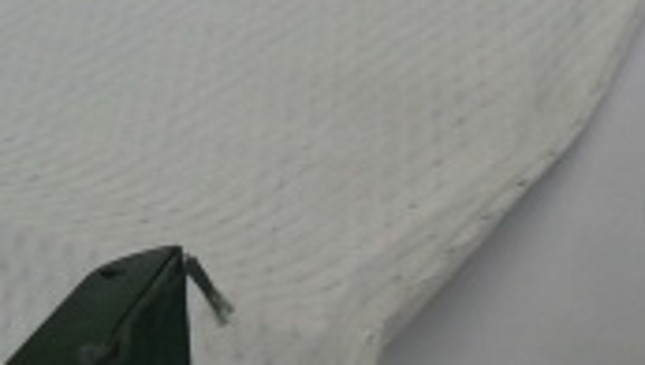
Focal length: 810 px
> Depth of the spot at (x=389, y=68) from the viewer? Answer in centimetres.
22.3 centimetres.
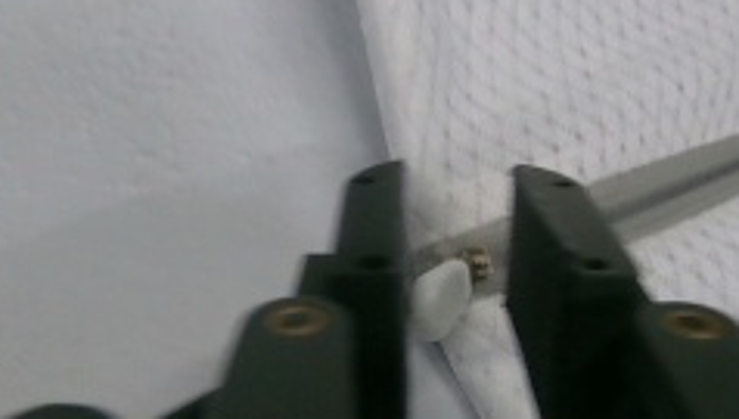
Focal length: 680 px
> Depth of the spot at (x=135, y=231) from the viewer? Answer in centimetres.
12.4 centimetres.
